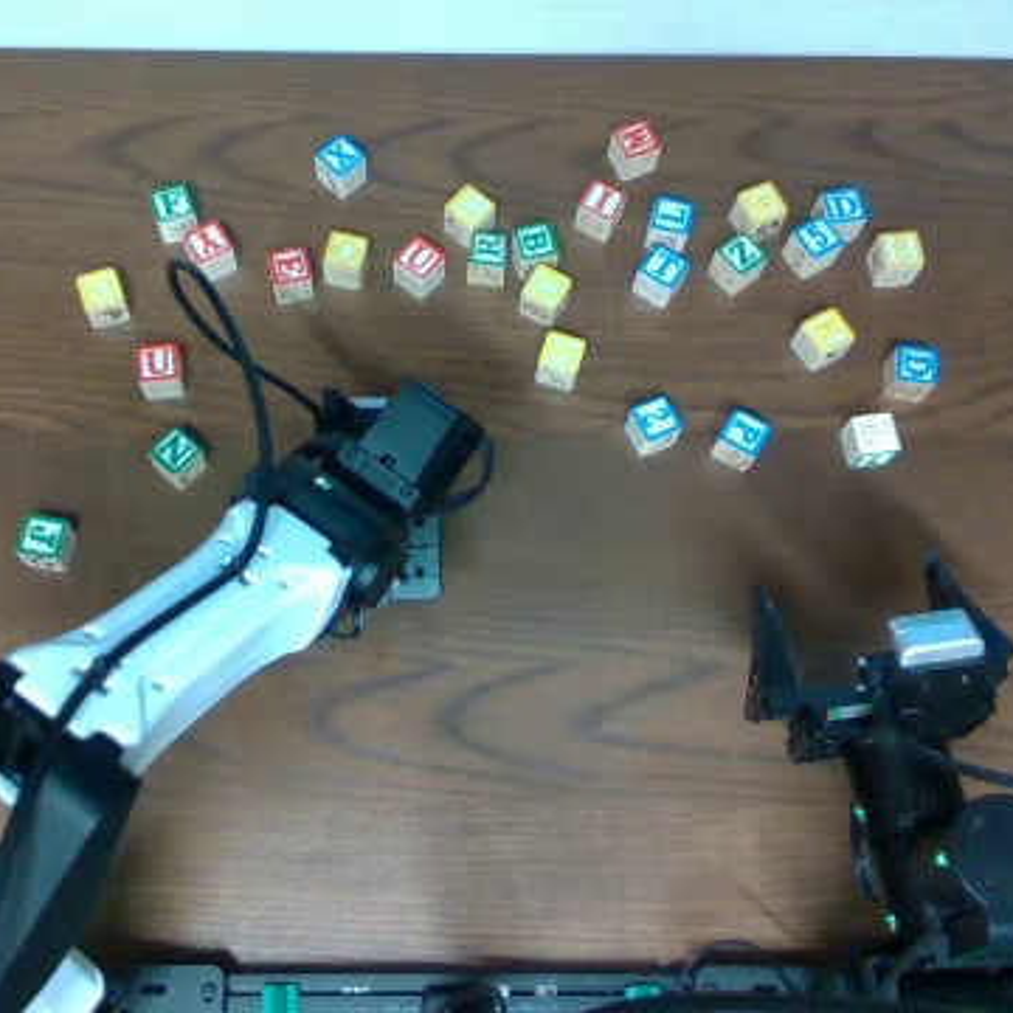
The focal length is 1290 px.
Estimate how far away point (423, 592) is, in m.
0.795
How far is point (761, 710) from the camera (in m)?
0.713
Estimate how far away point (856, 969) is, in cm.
71.1
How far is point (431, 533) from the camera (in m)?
0.796
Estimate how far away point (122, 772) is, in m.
0.442
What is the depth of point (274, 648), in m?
0.579
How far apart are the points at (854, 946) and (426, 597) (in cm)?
31.4
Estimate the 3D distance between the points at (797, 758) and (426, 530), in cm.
25.5
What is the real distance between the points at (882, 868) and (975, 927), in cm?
8.7
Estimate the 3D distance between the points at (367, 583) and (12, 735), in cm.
20.3
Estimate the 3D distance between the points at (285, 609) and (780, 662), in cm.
30.6
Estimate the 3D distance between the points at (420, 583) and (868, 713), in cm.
26.8
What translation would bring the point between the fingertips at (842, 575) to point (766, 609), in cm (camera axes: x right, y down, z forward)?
-5.1, 1.8, -1.9
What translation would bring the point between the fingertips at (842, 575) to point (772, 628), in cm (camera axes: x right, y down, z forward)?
-5.0, 2.9, -3.0
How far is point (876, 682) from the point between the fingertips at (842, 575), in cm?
8.4
